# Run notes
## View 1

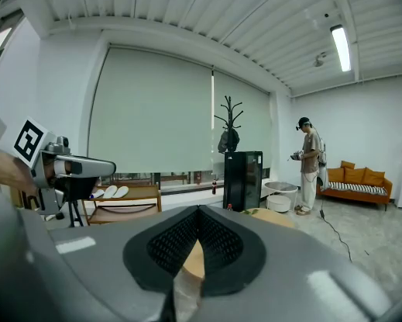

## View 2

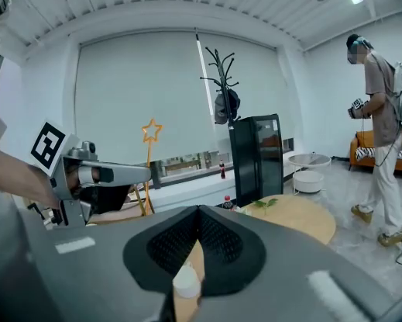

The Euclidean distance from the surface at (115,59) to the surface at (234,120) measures 1.7 m.
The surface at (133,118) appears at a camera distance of 1.2 m.
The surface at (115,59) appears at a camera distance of 1.0 m.
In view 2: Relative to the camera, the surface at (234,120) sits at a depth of 1.0 m.
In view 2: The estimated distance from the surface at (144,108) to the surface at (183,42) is 1.1 m.
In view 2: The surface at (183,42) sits 1.1 m from the camera.
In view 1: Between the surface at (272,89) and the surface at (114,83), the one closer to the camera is the surface at (114,83).
